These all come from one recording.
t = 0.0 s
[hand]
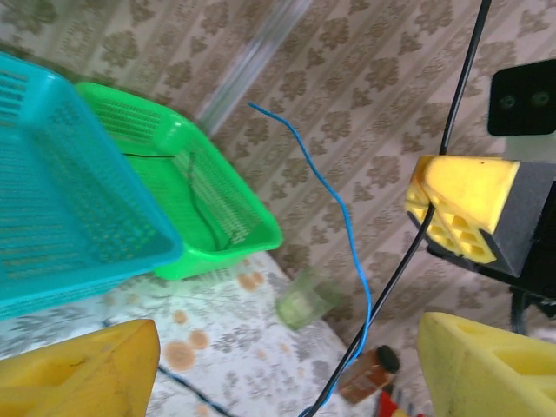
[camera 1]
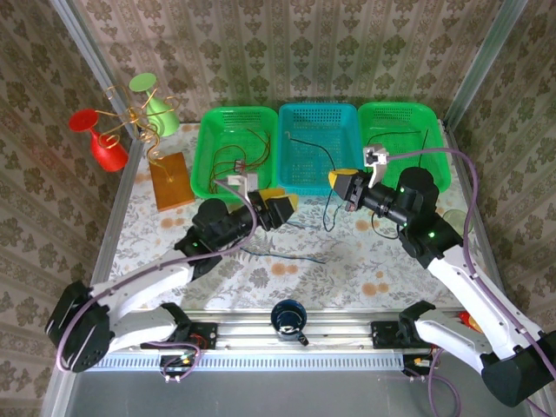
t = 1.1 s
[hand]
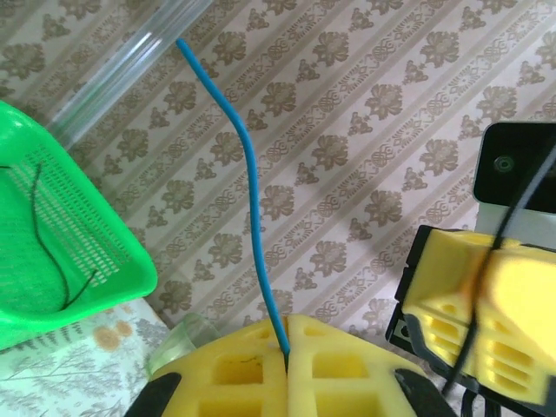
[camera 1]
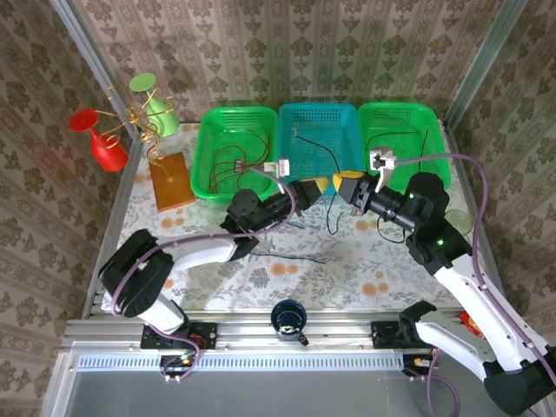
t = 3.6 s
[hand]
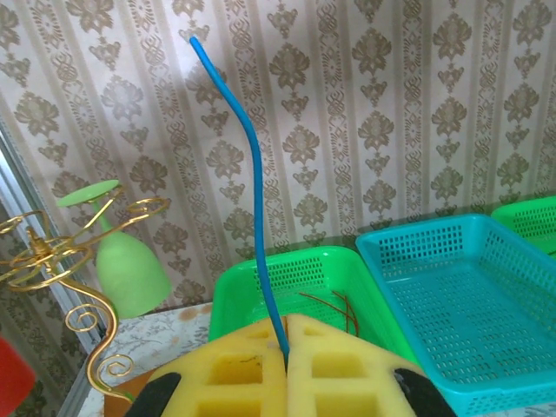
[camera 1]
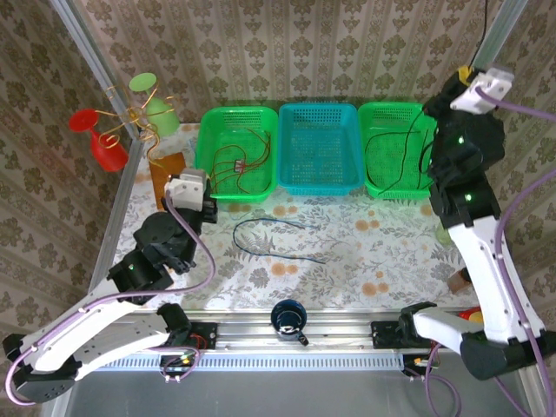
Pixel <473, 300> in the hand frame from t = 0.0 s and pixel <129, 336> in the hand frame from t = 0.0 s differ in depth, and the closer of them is pixel <129, 336> in the hand frame from t = 0.0 s.
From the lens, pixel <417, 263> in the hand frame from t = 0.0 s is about 66.0 centimeters away.
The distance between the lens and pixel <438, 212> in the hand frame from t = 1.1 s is 60.1 centimeters.
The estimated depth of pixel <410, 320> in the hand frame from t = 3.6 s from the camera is 57.9 centimeters.
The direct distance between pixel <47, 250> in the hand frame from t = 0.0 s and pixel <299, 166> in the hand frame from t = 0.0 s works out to 51.0 centimeters.
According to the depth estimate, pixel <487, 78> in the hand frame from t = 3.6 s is 60.6 centimeters from the camera.
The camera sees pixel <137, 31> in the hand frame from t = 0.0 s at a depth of 57.0 centimeters.
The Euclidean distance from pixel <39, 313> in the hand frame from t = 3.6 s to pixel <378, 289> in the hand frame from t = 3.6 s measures 58.7 centimeters.
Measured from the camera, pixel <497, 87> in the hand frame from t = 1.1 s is 59.3 centimeters away.
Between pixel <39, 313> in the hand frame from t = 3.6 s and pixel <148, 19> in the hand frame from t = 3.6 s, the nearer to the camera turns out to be pixel <148, 19> in the hand frame from t = 3.6 s.
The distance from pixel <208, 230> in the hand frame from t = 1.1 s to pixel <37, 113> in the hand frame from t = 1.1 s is 38.1 centimeters.
